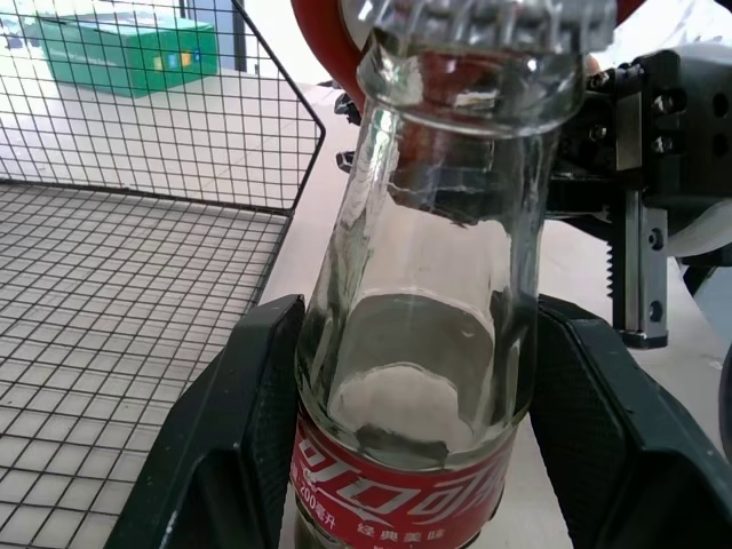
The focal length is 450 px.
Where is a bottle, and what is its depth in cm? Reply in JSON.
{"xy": [451, 114], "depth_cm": 6.4}
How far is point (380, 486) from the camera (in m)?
0.077
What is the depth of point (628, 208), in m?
0.128
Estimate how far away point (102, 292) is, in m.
0.258
